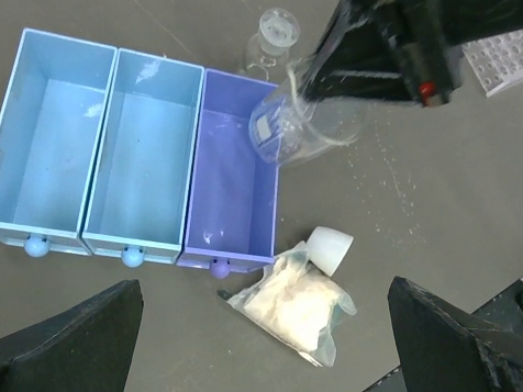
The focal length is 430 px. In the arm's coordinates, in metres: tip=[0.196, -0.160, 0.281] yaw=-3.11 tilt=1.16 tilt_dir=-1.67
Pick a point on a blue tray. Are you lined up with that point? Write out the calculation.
Blue tray: pixel (36, 179)
Going straight down, the gripper lands at: (187, 328)
Gap right in the picture ≈ -0.142 m
Gap up in the picture ≈ 0.128 m
Picture right, in the arm's axes = (cos(yaw), sin(yaw)) = (cos(-3.11), sin(-3.11)) = (-1.000, -0.032)
Picture up, in the arm's axes = (-sin(yaw), cos(yaw)) = (0.032, -1.000)
Move = gap right · picture right + gap up · picture up = -0.142 · (-1.000, -0.032) + 0.128 · (0.032, -1.000) = (0.146, -0.123) m
Target = tip + move = (0.196, -0.160) + (0.146, -0.123) = (0.342, -0.283) m
Length of the move = √(0.146² + (-0.123)²) = 0.191 m
Lined up (within 0.02 m)? 0.191 ≥ 0.02, so no
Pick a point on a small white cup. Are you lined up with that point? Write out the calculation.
Small white cup: pixel (329, 245)
Going straight down, the gripper lands at: (187, 328)
Gap right in the picture ≈ 0.128 m
Gap up in the picture ≈ 0.079 m
Picture right, in the arm's axes = (cos(yaw), sin(yaw)) = (cos(-3.11), sin(-3.11)) = (-1.000, -0.032)
Picture up, in the arm's axes = (-sin(yaw), cos(yaw)) = (0.032, -1.000)
Move = gap right · picture right + gap up · picture up = 0.128 · (-1.000, -0.032) + 0.079 · (0.032, -1.000) = (-0.125, -0.083) m
Target = tip + move = (0.196, -0.160) + (-0.125, -0.083) = (0.071, -0.243) m
Length of the move = √((-0.125)² + (-0.083)²) = 0.150 m
Lined up (within 0.02 m)? 0.150 ≥ 0.02, so no
